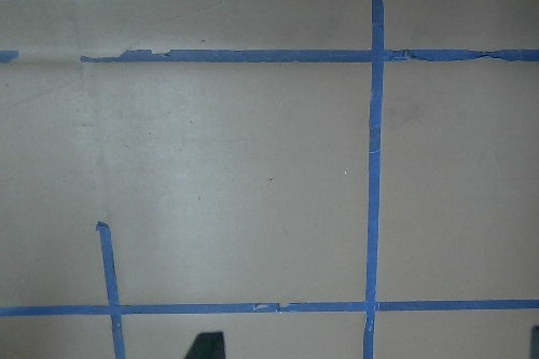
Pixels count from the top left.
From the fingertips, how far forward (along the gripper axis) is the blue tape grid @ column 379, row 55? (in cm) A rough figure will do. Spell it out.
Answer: Twenty-eight centimetres.
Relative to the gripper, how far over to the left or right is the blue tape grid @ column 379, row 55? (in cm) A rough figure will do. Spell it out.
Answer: Two centimetres right.
